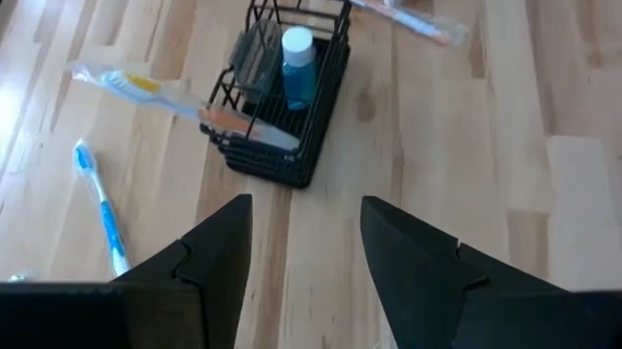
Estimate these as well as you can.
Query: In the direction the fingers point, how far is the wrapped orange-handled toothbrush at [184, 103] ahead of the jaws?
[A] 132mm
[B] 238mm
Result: [A] 132mm
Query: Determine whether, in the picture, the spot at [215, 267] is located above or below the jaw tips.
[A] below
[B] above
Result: [A] below
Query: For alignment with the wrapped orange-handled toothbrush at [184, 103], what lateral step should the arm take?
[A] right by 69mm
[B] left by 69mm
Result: [B] left by 69mm
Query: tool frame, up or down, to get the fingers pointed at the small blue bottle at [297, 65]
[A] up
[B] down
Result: [A] up
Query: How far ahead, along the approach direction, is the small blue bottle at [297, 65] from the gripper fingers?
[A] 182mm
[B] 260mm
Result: [A] 182mm
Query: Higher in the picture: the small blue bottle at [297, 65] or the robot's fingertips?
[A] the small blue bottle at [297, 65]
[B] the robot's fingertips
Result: [A] the small blue bottle at [297, 65]
